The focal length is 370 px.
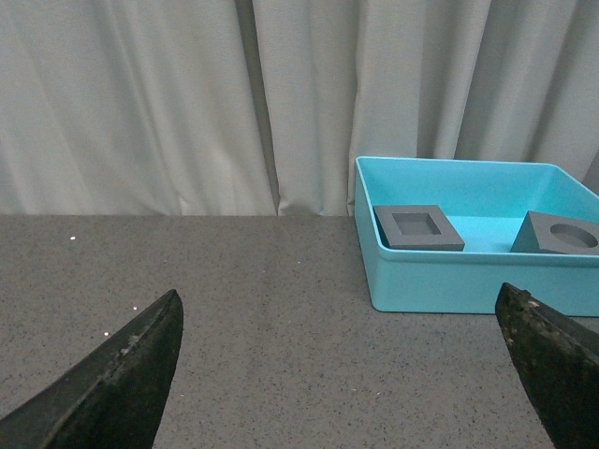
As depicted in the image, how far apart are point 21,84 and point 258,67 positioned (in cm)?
32.2

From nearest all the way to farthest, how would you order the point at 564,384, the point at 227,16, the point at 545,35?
the point at 564,384 < the point at 227,16 < the point at 545,35

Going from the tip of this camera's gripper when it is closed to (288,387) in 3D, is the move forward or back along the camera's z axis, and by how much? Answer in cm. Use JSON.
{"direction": "forward", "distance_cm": 26.3}

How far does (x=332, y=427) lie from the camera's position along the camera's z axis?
332 mm

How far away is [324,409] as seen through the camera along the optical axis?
0.347 m

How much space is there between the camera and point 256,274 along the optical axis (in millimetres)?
506

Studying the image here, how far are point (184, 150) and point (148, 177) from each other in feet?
0.252

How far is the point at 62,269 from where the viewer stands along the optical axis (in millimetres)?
504

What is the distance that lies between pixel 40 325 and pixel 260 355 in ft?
0.845

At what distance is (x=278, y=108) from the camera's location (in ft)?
1.643

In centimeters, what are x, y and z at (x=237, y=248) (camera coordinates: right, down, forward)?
(-9.1, 2.7, 55.5)

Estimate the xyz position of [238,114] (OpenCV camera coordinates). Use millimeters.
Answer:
(-86, -163, 526)

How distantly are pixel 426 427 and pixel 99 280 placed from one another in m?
0.423

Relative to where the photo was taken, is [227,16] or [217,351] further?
[227,16]

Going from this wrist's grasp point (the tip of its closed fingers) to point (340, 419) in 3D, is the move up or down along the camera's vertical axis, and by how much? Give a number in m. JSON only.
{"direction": "down", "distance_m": 0.155}

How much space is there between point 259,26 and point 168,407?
43.0 cm

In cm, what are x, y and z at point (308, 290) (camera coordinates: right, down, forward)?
(1.2, 7.8, 48.2)

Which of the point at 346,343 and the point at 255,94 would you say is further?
the point at 255,94

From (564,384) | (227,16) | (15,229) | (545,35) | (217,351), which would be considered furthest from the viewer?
(15,229)

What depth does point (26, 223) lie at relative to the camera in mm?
599

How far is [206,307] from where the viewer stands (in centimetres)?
45.3

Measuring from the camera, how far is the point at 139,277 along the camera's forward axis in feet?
1.624

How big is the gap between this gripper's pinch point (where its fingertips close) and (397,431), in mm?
290

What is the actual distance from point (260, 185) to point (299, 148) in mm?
94

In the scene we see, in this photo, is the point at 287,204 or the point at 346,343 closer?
the point at 346,343

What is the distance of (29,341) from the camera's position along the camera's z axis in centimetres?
40.5

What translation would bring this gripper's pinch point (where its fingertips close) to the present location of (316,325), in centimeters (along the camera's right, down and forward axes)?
(1.1, 9.2, 33.0)
